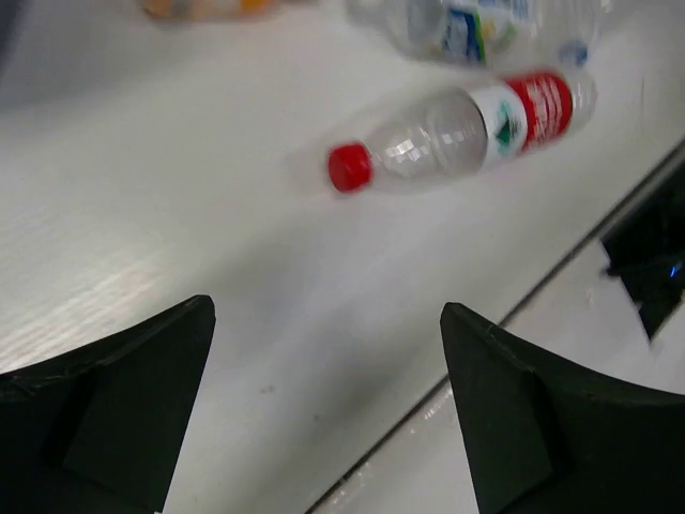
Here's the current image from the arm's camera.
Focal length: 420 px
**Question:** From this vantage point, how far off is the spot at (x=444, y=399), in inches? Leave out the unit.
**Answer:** 12.8

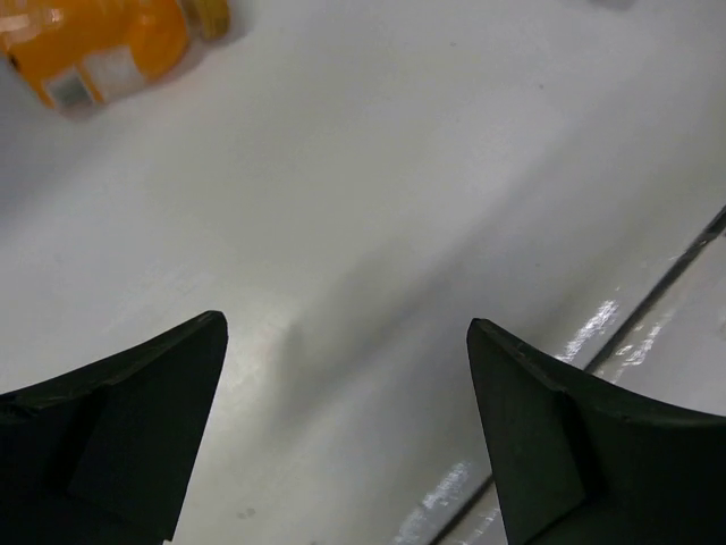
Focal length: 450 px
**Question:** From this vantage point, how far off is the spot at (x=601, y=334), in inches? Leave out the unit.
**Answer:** 10.3

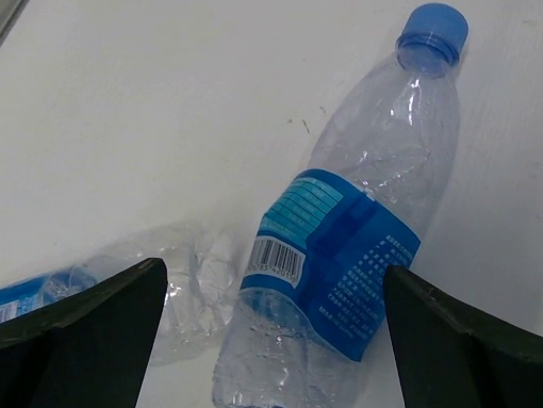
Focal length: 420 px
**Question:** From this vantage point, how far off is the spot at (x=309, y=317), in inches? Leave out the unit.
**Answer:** 6.9

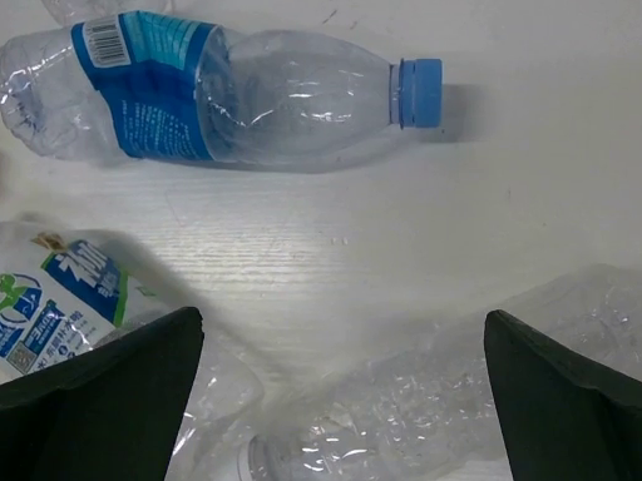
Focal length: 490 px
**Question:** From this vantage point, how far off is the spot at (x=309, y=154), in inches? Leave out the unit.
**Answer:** 10.0

